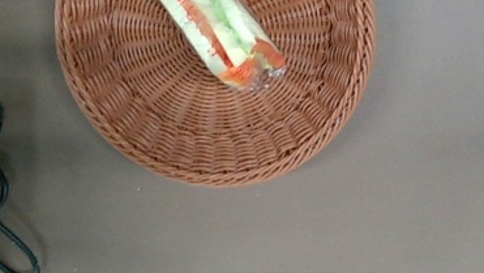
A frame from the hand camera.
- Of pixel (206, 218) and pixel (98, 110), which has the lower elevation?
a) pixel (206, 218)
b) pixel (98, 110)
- a
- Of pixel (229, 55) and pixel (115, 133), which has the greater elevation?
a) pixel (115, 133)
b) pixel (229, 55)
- b
